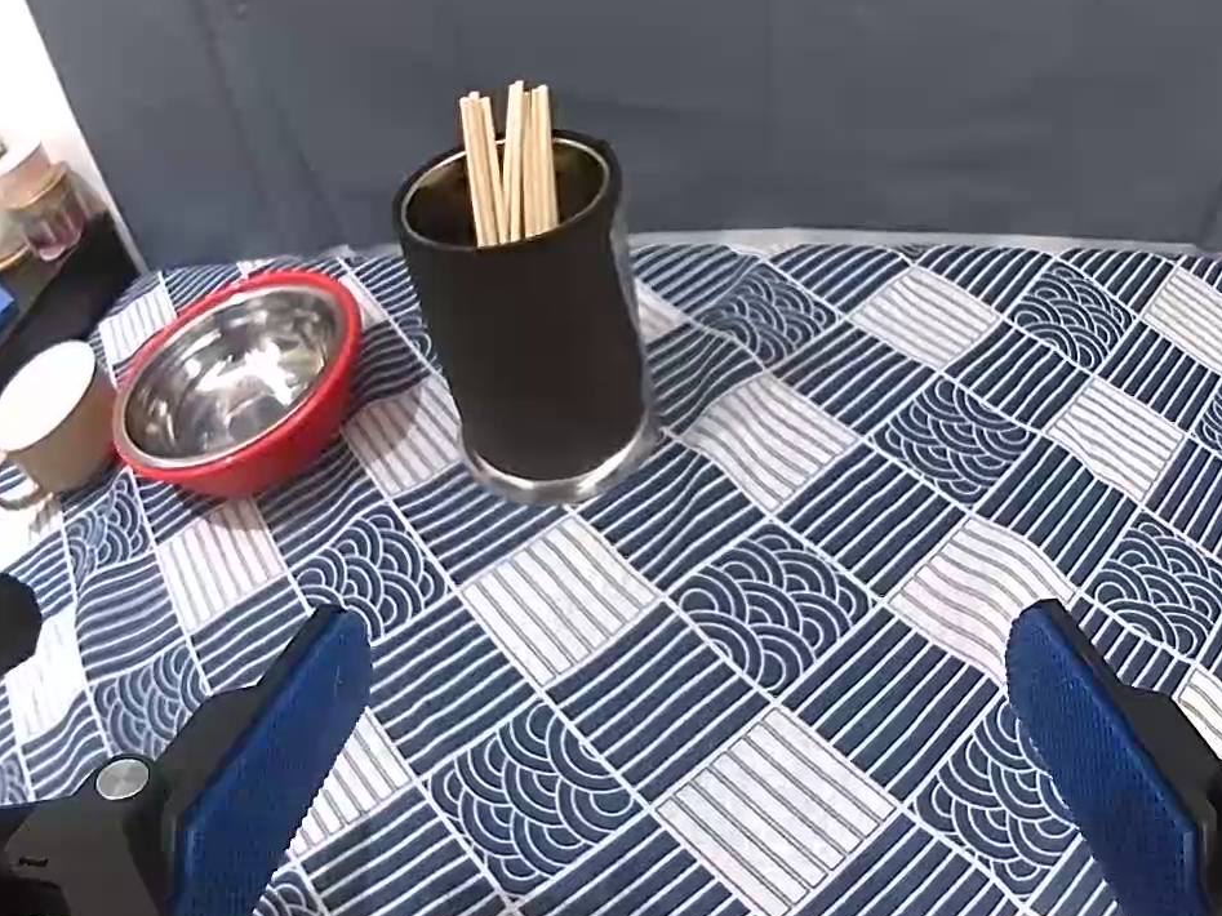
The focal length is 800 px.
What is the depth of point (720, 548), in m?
0.393
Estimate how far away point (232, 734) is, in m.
0.076
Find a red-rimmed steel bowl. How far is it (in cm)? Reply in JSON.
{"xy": [239, 395], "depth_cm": 47.2}
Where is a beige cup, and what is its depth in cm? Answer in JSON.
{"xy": [52, 418], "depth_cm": 40.4}
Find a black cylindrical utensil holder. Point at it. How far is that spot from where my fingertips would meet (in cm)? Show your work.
Where the fingertips would meet: at (683, 608), depth ≈ 12.9 cm
Black cylindrical utensil holder: at (533, 325), depth ≈ 34.8 cm
Forward = object depth - fingertip depth = 34.8 - 12.9 = 21.9 cm
Right of the fingertips ≈ -6.5 cm
Down from the fingertips ≈ -6.5 cm
Straight-line distance = √(forward² + right² + down²) = √(21.9² + (-6.5)² + (-6.5)²) = 23.8 cm
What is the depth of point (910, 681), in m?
0.335
